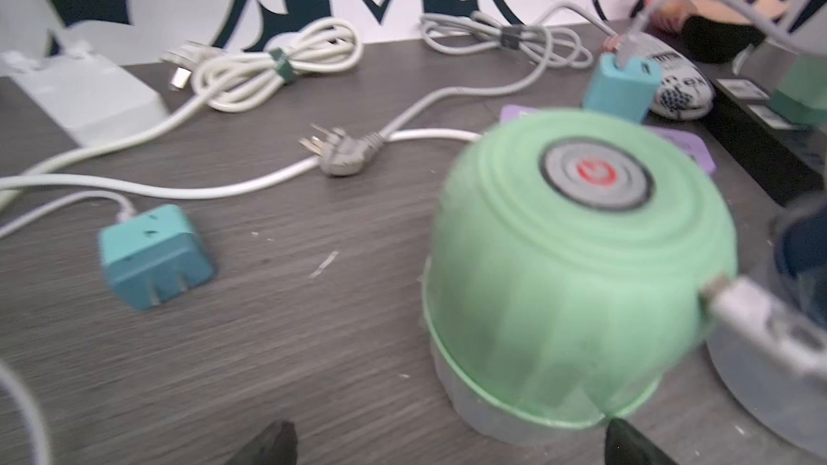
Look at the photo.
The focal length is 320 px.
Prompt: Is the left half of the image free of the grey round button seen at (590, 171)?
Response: yes

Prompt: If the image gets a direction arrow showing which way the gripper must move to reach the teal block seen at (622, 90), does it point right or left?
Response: right

